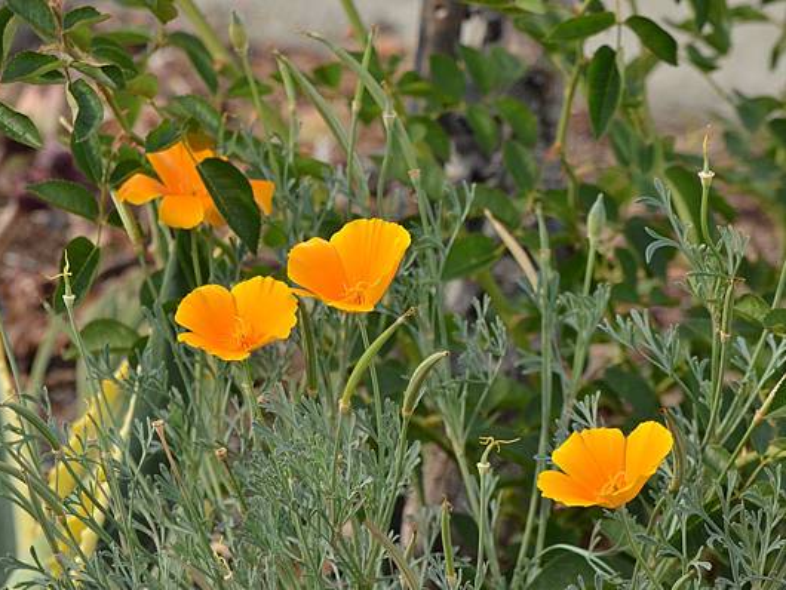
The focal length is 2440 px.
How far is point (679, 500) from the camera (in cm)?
100.1
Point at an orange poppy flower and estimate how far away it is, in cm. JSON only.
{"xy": [184, 189], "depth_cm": 113.5}
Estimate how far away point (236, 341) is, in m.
0.989
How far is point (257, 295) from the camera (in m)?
1.006
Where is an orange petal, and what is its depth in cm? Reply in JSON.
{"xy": [371, 255], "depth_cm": 100.1}
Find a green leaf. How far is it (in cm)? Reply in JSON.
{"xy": [233, 199], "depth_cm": 110.2}
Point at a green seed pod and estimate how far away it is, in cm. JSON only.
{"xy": [368, 360], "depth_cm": 94.1}
